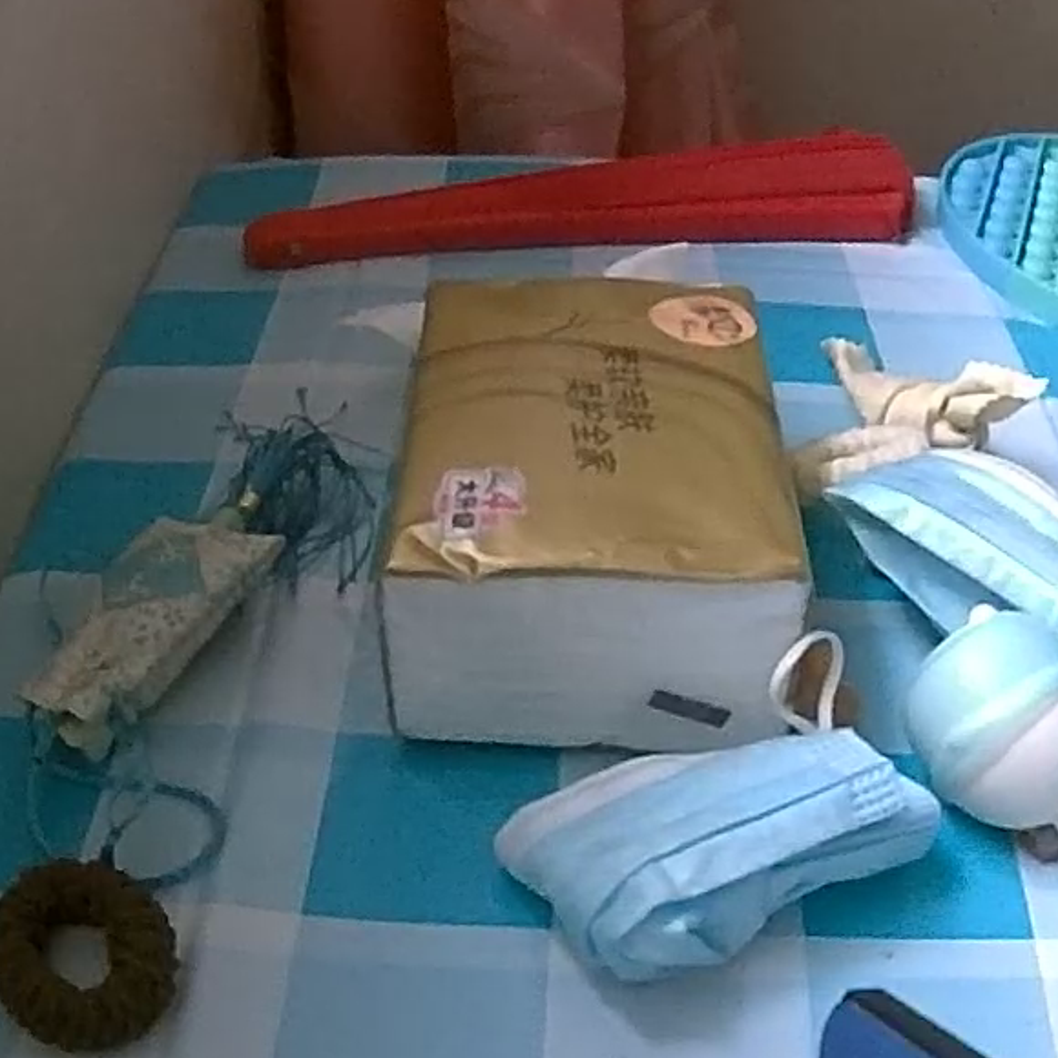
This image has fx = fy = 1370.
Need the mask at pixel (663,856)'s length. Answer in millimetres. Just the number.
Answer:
75
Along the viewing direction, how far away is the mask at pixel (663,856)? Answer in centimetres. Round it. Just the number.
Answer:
26
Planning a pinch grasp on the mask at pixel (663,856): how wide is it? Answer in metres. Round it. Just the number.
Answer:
0.04
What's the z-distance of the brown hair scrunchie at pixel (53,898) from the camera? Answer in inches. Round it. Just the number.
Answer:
11
